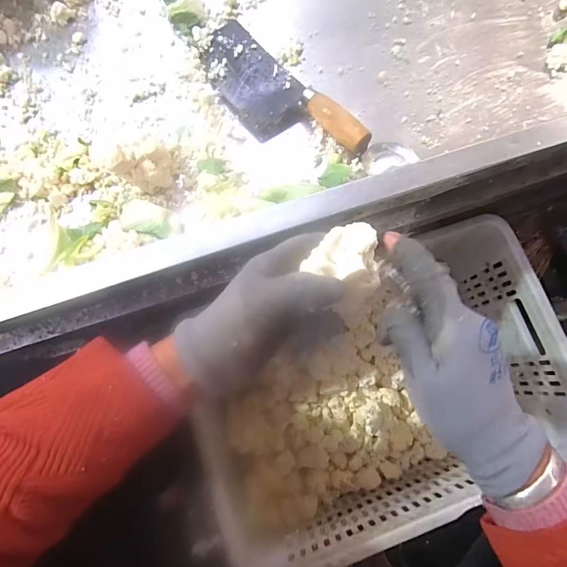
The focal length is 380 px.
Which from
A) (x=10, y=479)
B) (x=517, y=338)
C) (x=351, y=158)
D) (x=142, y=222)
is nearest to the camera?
(x=10, y=479)

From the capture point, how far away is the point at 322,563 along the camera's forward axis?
44.8 cm

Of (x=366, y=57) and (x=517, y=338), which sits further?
(x=517, y=338)

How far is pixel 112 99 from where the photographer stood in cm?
49.1

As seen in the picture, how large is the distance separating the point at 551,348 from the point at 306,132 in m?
0.45

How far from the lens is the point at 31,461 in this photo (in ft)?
0.75

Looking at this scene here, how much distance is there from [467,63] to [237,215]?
1.269 feet

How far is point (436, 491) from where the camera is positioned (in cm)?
52.2

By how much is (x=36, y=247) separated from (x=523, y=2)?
73.6 centimetres

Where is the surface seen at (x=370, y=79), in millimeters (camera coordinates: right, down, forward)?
(115, -270, 508)

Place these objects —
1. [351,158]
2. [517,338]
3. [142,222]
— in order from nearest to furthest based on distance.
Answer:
1. [142,222]
2. [351,158]
3. [517,338]

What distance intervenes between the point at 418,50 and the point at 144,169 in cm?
40.5

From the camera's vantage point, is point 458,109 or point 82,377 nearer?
point 82,377

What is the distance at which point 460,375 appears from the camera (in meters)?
0.23

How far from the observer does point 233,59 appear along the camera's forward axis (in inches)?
19.72

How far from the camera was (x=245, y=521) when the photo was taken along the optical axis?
575mm

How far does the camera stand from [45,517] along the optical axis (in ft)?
0.79

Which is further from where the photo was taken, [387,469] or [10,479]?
[387,469]

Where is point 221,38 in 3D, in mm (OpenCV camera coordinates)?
(-83, -327, 513)

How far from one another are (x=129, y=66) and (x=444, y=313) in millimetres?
504

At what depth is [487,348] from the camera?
0.23 meters

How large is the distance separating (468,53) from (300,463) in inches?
25.46

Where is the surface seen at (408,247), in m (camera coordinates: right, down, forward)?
(0.084, -0.024, 0.258)
